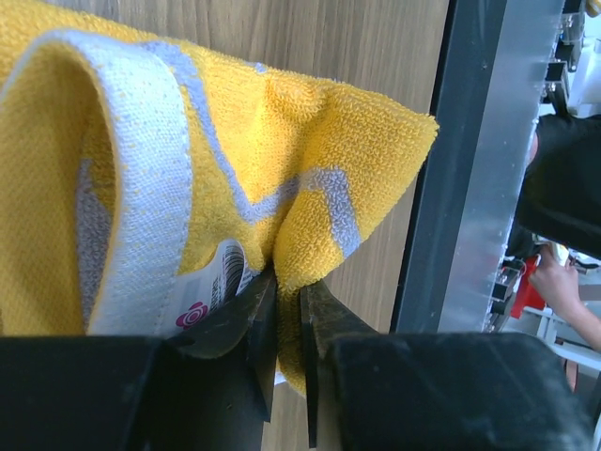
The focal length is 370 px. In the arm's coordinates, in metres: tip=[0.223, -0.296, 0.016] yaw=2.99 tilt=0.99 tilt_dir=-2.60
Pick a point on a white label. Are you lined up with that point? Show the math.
White label: at (201, 291)
Where the gripper would land if lowered vertically: (270, 264)
Offset right in the image ≈ -0.052 m
Offset up in the image ≈ 0.017 m, ignoring height (the point only appears below the landing spot because of the viewpoint)
Image right, in the arm's axes = (cos(yaw), sin(yaw)) = (cos(2.99), sin(2.99)) = (-0.989, 0.151)
Image up, in the arm's axes = (-sin(yaw), cos(yaw)) = (-0.151, -0.989)
Move = offset right × image right + offset up × image up = -0.052 × (-0.989, 0.151) + 0.017 × (-0.151, -0.989) = (0.049, -0.025) m
Goal = tip + move = (0.223, -0.296) + (0.049, -0.025) = (0.272, -0.321) m
Distance to move = √(0.049² + (-0.025)²) = 0.055 m
Lined up (within 0.02 m)? 0.055 ≥ 0.02, so no
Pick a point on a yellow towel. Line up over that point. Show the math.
Yellow towel: at (170, 166)
Where the gripper would land if lowered vertically: (270, 264)
Offset right in the image ≈ -0.064 m
Offset up in the image ≈ 0.053 m
Image right, in the arm's axes = (cos(yaw), sin(yaw)) = (cos(2.99), sin(2.99)) = (-0.989, 0.151)
Image up, in the arm's axes = (-sin(yaw), cos(yaw)) = (-0.151, -0.989)
Move = offset right × image right + offset up × image up = -0.064 × (-0.989, 0.151) + 0.053 × (-0.151, -0.989) = (0.055, -0.062) m
Goal = tip + move = (0.223, -0.296) + (0.055, -0.062) = (0.278, -0.358) m
Distance to move = √(0.055² + (-0.062)²) = 0.083 m
Lined up before the move (within 0.02 m)? 0.083 ≥ 0.02, so no
